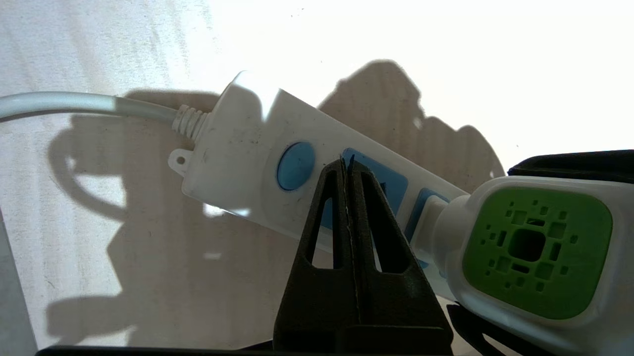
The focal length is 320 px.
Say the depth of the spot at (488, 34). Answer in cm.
20.2 centimetres

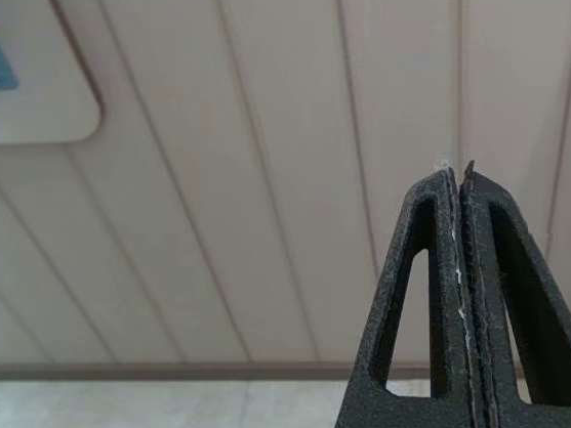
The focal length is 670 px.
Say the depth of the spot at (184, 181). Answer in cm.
85.9 centimetres

